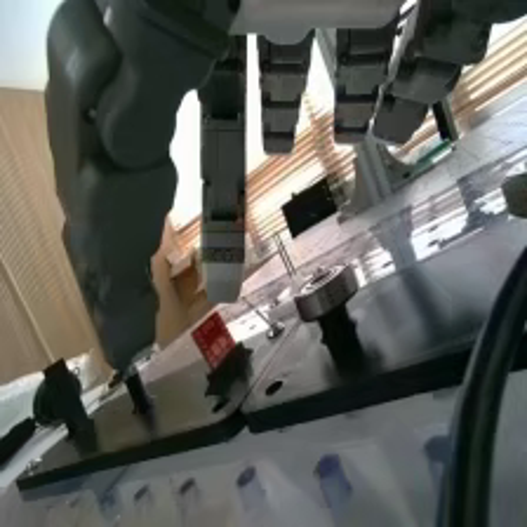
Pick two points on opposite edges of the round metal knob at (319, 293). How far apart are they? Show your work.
Physical size ≈ 2.2 cm
Opposite edges: (297, 305), (353, 277)
Apparent size = √((353 - 297)² + (305 - 277)²) = 63 px
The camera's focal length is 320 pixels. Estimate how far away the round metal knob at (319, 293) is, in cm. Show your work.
Depth = focal length × physical size / apparent size = 320 × 2.2 / 63 = 11.2 cm
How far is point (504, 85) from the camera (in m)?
1.913
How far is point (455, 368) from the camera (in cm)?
7.4
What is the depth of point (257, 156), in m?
2.906
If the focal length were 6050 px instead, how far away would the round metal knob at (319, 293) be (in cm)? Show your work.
Depth = focal length × physical size / apparent size = 6050 × 2.2 / 63 = 211.3 cm
